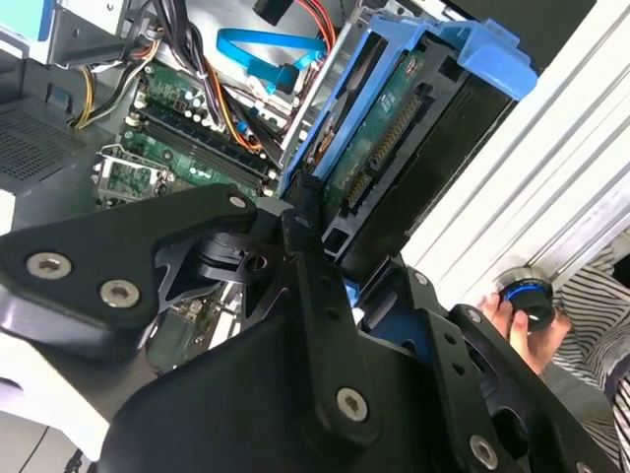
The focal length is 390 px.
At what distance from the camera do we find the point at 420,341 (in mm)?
93

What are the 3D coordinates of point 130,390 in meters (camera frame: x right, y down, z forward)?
(-0.030, 0.025, 0.063)

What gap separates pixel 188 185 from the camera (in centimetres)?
42.4

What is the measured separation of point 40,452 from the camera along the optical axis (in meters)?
1.257

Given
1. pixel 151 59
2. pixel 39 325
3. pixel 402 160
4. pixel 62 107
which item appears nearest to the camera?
pixel 39 325

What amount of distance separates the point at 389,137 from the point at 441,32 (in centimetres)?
3.3

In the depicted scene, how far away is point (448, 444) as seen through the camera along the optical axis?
0.066m

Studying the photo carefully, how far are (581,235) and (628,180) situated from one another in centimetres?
7.3

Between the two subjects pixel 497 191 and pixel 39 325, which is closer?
pixel 39 325

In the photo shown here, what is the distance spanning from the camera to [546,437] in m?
0.084

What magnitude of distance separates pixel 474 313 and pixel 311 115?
17.6 cm

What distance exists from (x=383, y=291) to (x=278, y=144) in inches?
9.16

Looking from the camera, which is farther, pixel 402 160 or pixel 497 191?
pixel 497 191

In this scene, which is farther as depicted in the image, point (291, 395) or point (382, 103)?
point (382, 103)

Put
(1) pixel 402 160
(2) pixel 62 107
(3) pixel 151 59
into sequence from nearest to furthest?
(1) pixel 402 160
(3) pixel 151 59
(2) pixel 62 107

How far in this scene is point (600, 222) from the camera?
0.441m

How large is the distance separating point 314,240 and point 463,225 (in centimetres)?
38.3

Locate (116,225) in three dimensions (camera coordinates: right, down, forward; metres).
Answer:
(-0.041, -0.002, 0.080)

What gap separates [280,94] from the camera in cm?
32.6

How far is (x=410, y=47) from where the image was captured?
0.412 feet

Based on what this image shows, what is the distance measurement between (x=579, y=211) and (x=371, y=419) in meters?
0.477

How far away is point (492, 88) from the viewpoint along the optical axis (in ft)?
0.338

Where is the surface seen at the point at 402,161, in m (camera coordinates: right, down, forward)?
(0.027, -0.022, 0.117)
